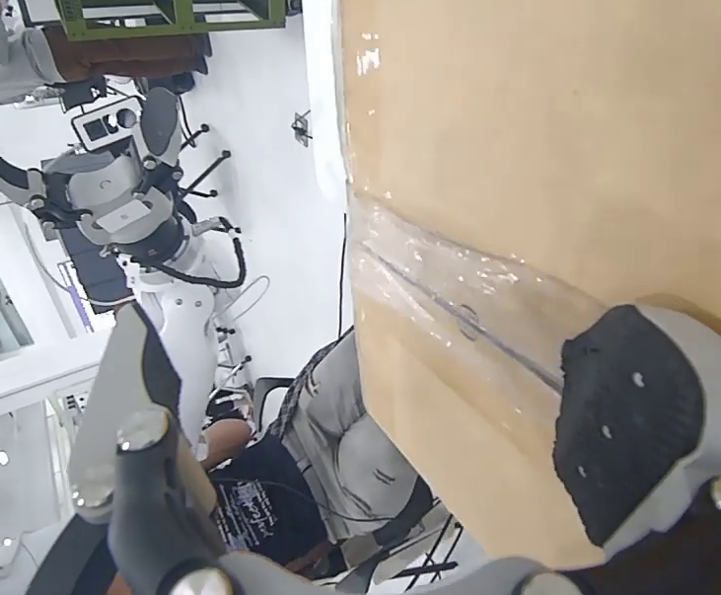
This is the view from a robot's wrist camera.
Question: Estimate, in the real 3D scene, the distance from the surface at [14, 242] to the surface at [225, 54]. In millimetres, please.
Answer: ~4457 mm

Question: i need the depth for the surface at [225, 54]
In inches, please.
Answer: Looks like 96.4 in.

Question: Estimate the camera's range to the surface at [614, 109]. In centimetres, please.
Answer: The camera is 8.3 cm from the surface at [614, 109].

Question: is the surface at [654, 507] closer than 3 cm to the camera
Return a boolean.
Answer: false

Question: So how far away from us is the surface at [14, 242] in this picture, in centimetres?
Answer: Maybe 547.2 cm.

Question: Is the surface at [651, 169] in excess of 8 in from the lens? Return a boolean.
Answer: false

